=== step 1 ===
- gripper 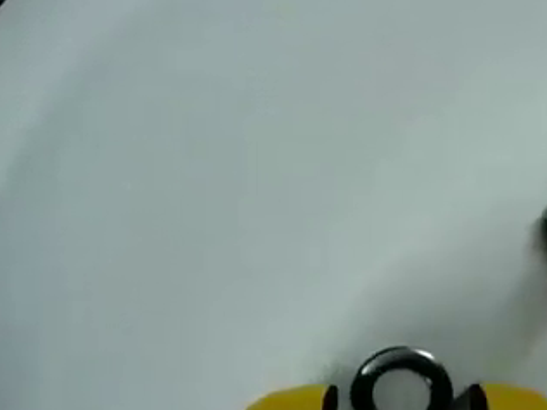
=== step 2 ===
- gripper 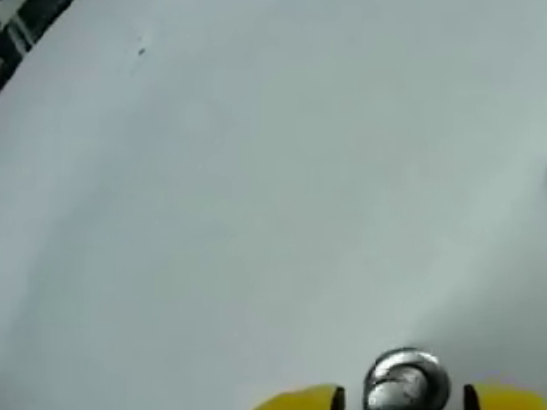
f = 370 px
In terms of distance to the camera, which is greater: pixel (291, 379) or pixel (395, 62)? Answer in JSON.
{"estimate": "pixel (395, 62)"}

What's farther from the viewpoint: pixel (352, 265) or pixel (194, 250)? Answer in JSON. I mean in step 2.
{"estimate": "pixel (194, 250)"}

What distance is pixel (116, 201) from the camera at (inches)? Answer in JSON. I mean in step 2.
{"estimate_in": 11.2}

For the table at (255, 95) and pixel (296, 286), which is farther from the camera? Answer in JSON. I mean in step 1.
{"estimate": "table at (255, 95)"}

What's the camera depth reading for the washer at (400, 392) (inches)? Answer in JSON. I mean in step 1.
{"estimate_in": 4.5}

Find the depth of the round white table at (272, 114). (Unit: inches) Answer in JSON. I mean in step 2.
{"estimate_in": 9.8}

